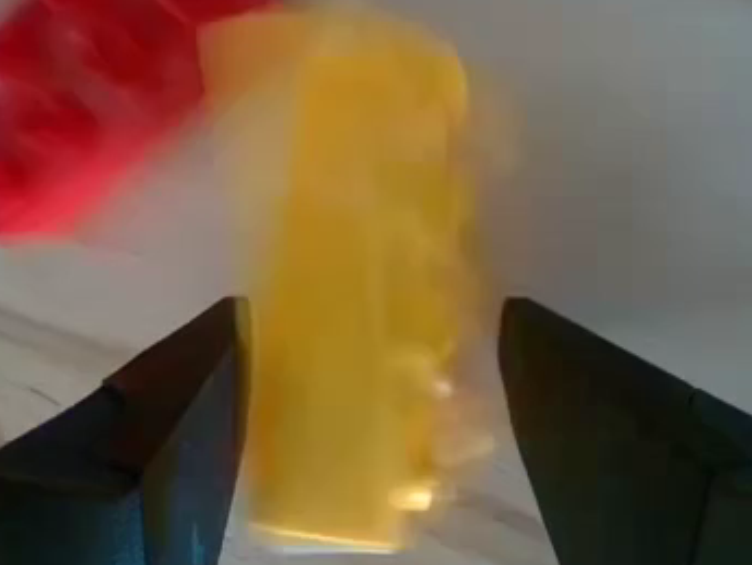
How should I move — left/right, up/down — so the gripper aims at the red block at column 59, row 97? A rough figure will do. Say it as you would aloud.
Five centimetres to the left, three centimetres up
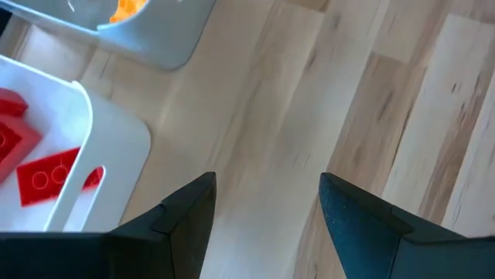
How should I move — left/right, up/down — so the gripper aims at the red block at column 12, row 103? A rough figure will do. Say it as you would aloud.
Twenty centimetres to the left, two centimetres up
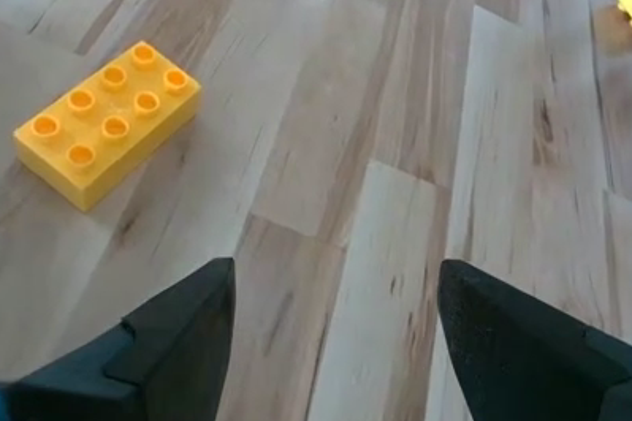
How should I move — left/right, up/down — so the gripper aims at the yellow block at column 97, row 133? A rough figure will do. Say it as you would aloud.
Eight centimetres to the left, one centimetre up
